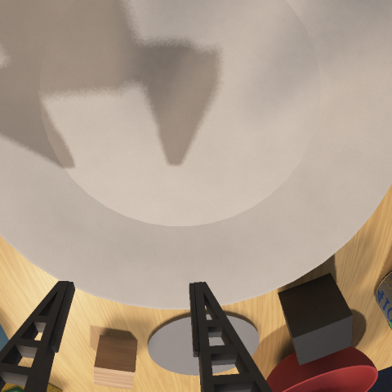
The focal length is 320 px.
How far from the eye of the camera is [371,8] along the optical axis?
12.8cm

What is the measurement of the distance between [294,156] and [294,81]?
0.144ft

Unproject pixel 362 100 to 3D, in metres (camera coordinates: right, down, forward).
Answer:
(0.094, -0.053, 0.158)

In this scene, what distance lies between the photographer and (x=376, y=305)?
26.6 cm

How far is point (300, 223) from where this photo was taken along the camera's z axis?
0.194 m

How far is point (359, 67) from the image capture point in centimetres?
14.9

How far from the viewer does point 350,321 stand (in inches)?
7.86

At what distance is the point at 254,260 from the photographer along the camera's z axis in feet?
0.663

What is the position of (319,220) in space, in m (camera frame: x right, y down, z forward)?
(0.078, 0.015, 0.190)

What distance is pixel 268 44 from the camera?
0.487 feet

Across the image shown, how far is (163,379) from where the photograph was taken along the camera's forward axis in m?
0.296

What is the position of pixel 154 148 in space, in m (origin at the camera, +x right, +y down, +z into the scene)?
(-0.022, -0.026, 0.171)

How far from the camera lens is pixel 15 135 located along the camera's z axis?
0.507 feet
